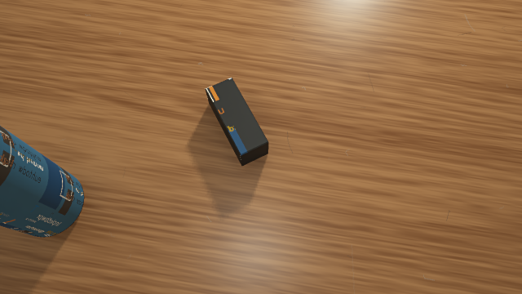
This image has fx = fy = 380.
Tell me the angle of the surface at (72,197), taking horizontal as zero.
90°

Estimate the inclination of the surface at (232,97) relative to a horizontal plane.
0°

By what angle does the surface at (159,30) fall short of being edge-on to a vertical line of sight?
90°

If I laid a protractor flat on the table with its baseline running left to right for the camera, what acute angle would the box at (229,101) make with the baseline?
63°

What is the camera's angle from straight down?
23°

